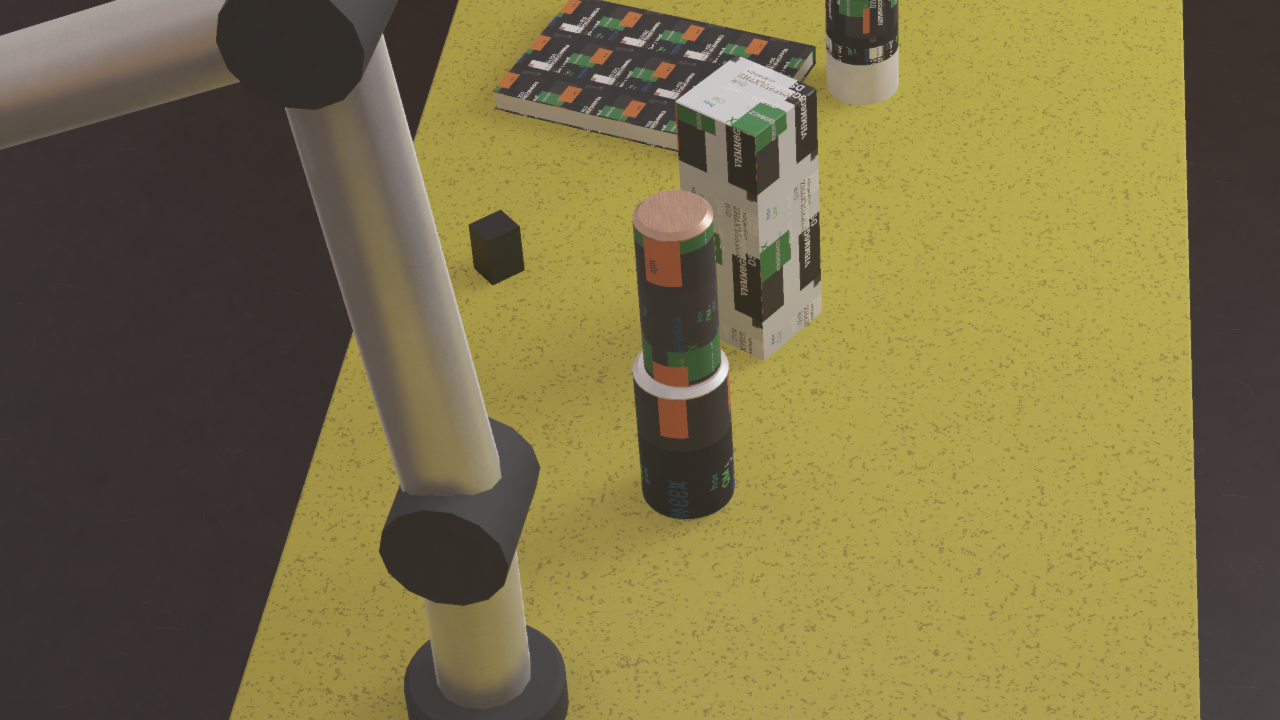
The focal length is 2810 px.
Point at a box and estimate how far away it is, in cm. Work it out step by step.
Pixel: (756, 198)
Edge pixels: (744, 58), (752, 354)
Size in pixels = √((752 − 744)² + (354 − 58)²) = 296 px
Actual size ≈ 22.6 cm
Distance = focal length × actual size ÷ size in pixels = 2810 × 22.6 ÷ 296 = 214.5 cm
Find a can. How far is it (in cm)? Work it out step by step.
Pixel: (677, 288)
Edge pixels: (638, 291), (716, 286)
Size in pixels = √((716 − 638)² + (291 − 286)²) = 78 px
Actual size ≈ 5.1 cm
Distance = focal length × actual size ÷ size in pixels = 2810 × 5.1 ÷ 78 = 183.7 cm
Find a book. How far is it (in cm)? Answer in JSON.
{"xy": [630, 68], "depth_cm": 237.1}
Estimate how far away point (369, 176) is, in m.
1.54
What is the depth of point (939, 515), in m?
1.97
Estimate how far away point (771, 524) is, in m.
1.97
